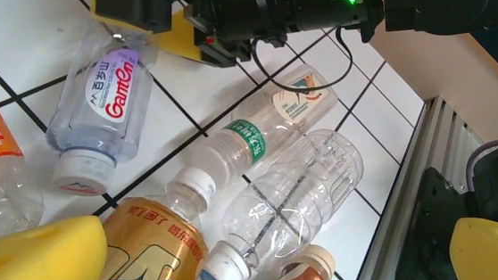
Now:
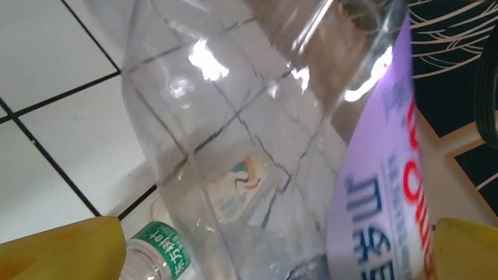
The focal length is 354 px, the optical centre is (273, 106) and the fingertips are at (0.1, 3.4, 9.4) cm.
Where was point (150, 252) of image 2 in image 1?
[236, 137]
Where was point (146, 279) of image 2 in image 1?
[235, 155]
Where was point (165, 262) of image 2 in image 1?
[247, 145]
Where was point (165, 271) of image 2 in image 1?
[247, 152]
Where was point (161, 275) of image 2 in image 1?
[245, 154]
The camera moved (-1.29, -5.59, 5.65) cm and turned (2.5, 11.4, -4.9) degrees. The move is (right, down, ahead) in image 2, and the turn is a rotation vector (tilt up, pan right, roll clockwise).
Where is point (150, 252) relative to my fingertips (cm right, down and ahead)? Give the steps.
Same point in image 1: (236, 137)
Lens distortion: small
Without the rotation = (236, 137) rotated by (-2.5, -11.4, 4.9) degrees = (159, 148)
Parallax in y = 148 - 252 = -104 px
Pixels from centre = 148 - 106 = 42 px
Depth = (focal length * move down - pixels from centre * move ahead) / parallax = (354 * (-5.59) - 42 * 5.65) / (-104) = (-1978.86 - 237.3) / (-104) = -2216.16 / (-104) = 21.3 cm
Right of the camera: about -7.5 cm
Down from the camera: about 8.9 cm
Offset = (right, down, depth) - fingertips = (-7.5, 8.9, 21.3) - (0.1, 3.4, 9.4) = (-7.6, 5.5, 11.9) cm
Would the fingertips close on that exact spot? no
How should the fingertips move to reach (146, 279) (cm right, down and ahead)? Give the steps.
Same point in image 1: (235, 155)
Lens distortion: small
Without the rotation = (235, 155) rotated by (-2.5, -11.4, 4.9) degrees = (156, 167)
Parallax in y = 167 - 279 = -112 px
Pixels from centre = 167 - 106 = 61 px
Depth = (focal length * move down - pixels from centre * move ahead) / parallax = (354 * (-5.59) - 61 * 5.65) / (-112) = (-1978.86 - 344.65) / (-112) = -2323.51 / (-112) = 20.7 cm
Right of the camera = (x - centre x) * depth / focal length = (146 - 273) * 20.7 / 354 = -7.4 cm
Down from the camera = (y - centre y) * depth / focal length = (279 - 106) * 20.7 / 354 = 10.1 cm
Offset = (right, down, depth) - fingertips = (-7.4, 10.1, 20.7) - (0.1, 3.4, 9.4) = (-7.5, 6.7, 11.3) cm
Would the fingertips close on that exact spot? no
